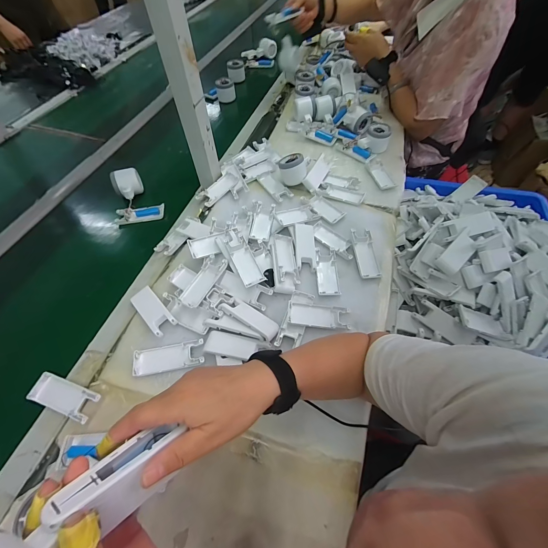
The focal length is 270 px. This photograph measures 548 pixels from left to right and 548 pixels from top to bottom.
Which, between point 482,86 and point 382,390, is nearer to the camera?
point 382,390

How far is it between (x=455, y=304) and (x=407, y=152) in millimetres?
578

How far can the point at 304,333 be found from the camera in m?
0.449

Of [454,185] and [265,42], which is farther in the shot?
[265,42]

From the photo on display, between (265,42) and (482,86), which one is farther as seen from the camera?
(265,42)

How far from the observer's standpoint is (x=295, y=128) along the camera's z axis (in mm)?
752

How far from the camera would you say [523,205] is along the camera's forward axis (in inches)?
25.04

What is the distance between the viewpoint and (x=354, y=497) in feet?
1.128

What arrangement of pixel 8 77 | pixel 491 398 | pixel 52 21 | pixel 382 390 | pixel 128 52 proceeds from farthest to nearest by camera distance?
pixel 52 21, pixel 128 52, pixel 8 77, pixel 382 390, pixel 491 398

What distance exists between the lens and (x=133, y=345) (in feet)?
1.439

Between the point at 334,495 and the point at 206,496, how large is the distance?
0.159m

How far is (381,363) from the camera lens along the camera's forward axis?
0.308 meters

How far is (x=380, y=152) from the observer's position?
695mm

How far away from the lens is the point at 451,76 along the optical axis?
2.043ft

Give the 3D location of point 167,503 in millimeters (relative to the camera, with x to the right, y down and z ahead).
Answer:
(-129, 279, 335)

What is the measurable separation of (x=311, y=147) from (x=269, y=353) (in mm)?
605

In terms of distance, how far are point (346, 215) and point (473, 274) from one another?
0.250m

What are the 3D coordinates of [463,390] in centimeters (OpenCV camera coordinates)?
(14.3, 8.8, 20.8)

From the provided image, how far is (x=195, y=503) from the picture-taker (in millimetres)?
336

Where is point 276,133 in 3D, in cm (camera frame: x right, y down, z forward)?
(0.7, -39.0, 76.0)

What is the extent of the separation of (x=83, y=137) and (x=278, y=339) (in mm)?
827

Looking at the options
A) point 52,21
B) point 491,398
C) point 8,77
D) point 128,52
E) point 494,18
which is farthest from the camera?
point 52,21

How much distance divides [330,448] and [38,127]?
112.5 cm
